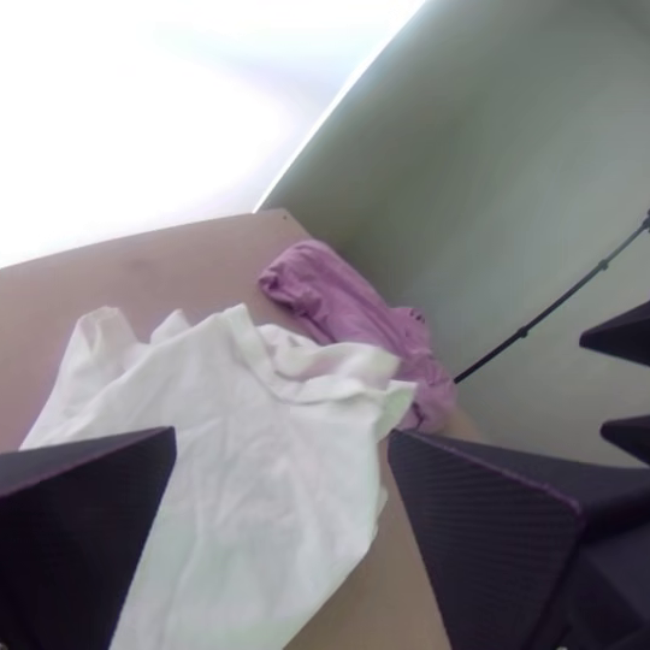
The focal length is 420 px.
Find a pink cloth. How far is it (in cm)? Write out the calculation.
Location: (311, 283)
Edge pixels: (287, 247), (451, 411)
Size in the image = √((451 - 287)² + (411 - 247)²) = 232 px
True size ≈ 28.7 cm
Depth = focal length · true size / size in the image = 420 · 28.7 / 232 = 52.0 cm
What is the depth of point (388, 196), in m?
1.690
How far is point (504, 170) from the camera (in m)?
1.388
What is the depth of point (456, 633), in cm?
6.4
